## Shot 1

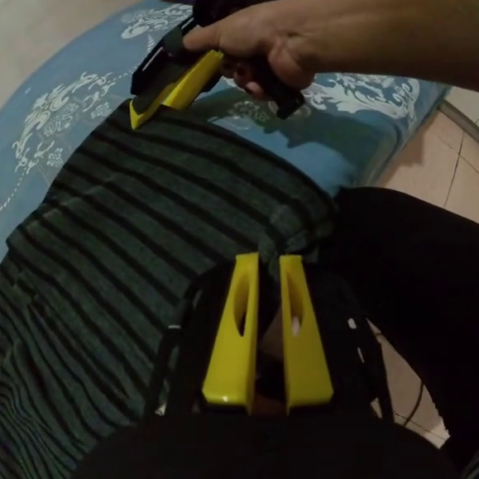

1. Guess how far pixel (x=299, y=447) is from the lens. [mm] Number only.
38
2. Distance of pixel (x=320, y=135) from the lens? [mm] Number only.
339
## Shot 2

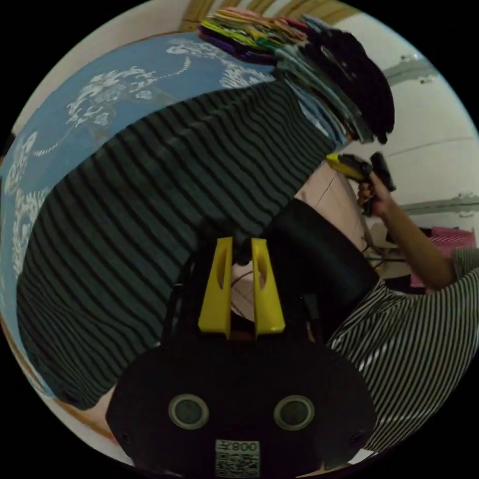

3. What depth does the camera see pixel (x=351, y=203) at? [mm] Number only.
1704
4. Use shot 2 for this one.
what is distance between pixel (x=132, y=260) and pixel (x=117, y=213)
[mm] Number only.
81
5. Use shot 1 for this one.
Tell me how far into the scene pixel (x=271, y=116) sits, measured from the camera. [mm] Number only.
362
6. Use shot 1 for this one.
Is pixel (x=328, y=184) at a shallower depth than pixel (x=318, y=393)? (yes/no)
No
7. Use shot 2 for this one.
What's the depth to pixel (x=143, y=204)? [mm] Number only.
206
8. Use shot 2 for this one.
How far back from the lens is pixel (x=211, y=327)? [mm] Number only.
60
